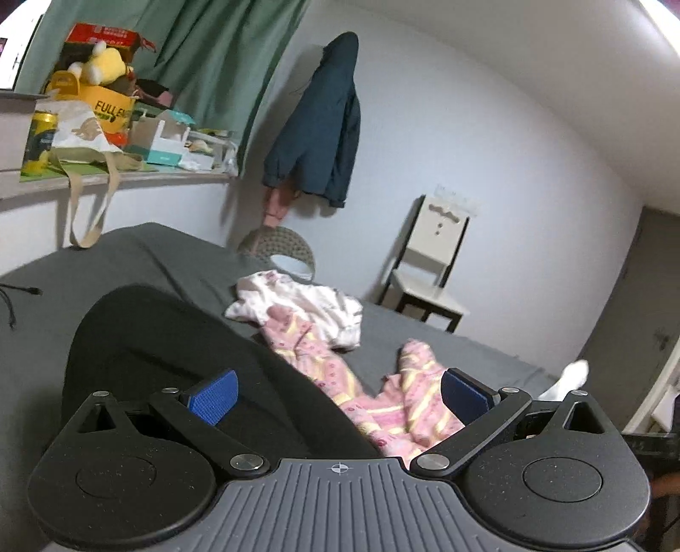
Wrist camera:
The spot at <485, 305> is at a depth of 2.22 m.
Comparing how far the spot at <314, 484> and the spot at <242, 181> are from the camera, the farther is the spot at <242, 181>.
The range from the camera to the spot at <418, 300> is 1.64 m.
